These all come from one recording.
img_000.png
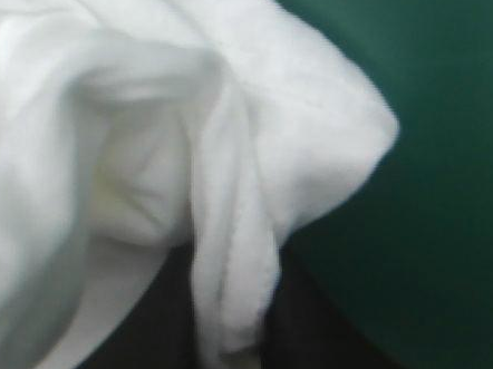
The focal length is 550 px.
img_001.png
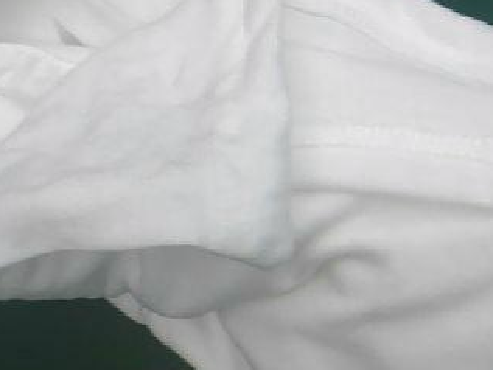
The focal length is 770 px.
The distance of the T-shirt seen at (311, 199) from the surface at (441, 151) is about 0.037 m.
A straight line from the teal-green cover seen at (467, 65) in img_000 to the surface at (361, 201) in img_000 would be 0.032 m long.
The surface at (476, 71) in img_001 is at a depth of 0.211 m.
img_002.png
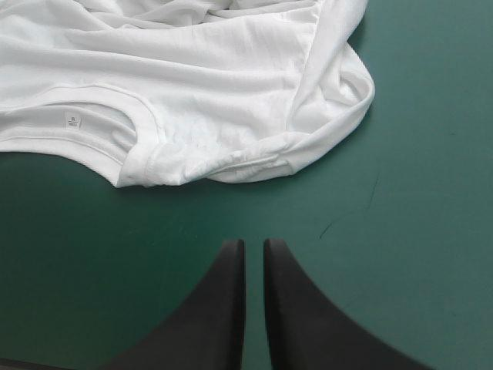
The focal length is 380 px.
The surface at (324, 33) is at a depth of 0.323 m.
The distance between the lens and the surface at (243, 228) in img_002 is 0.270 m.
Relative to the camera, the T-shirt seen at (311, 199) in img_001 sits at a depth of 0.209 m.
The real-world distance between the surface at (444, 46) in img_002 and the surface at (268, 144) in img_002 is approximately 0.172 m.
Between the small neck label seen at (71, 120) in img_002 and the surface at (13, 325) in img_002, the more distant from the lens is the small neck label seen at (71, 120) in img_002.
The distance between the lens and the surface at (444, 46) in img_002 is 0.318 m.
